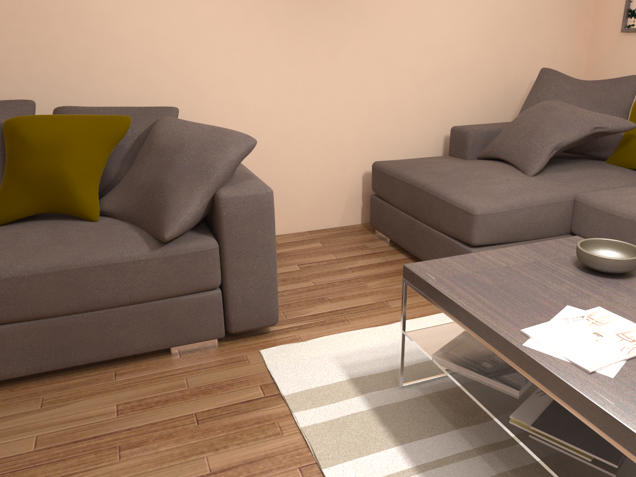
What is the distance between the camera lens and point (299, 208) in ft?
13.6

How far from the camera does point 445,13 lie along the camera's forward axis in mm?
4055

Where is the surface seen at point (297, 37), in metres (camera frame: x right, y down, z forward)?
(-0.14, -1.36, 3.73)

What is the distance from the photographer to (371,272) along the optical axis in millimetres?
3456

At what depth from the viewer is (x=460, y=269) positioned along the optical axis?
207 cm

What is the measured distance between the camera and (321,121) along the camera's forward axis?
398 centimetres

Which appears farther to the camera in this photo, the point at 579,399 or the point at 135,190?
the point at 135,190

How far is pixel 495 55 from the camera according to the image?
14.2ft

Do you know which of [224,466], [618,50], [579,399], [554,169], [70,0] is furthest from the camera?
[618,50]

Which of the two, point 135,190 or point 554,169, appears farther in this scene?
point 554,169

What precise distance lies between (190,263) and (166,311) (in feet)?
0.82

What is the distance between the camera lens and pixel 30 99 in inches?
129

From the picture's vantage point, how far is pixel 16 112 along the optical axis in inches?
113

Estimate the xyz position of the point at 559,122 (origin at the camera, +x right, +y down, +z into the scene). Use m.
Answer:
(1.48, -0.71, 3.37)

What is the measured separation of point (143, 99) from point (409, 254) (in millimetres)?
2008

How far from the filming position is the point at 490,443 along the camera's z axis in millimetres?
1974

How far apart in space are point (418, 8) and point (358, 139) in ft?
3.35

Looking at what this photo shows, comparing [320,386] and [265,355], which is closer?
[320,386]

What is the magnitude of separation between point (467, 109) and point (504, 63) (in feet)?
1.50

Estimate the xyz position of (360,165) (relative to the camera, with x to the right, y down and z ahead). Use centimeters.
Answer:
(32, -56, 420)

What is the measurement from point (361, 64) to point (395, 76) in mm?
293

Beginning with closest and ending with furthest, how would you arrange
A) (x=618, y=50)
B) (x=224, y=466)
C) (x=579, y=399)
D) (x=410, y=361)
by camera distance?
(x=579, y=399), (x=224, y=466), (x=410, y=361), (x=618, y=50)

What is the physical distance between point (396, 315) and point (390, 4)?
2.28 metres
